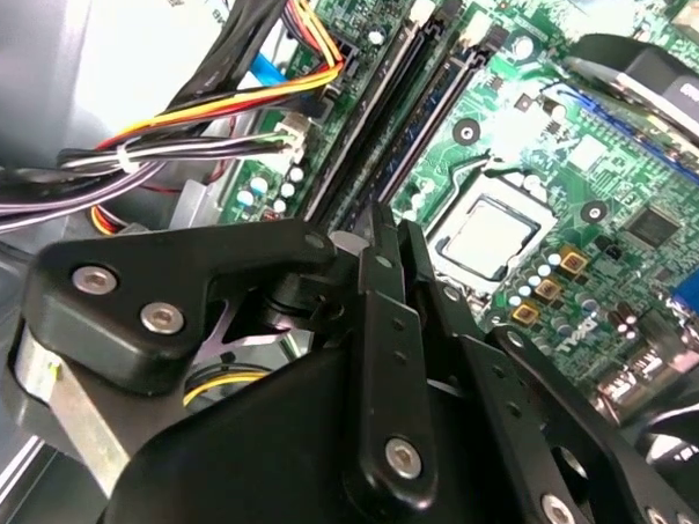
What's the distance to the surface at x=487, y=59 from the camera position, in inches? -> 6.8
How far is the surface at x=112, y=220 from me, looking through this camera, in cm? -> 21.2
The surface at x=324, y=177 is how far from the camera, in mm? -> 197
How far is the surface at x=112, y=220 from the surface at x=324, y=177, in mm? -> 102
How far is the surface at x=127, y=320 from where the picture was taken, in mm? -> 69
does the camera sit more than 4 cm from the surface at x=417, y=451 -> yes
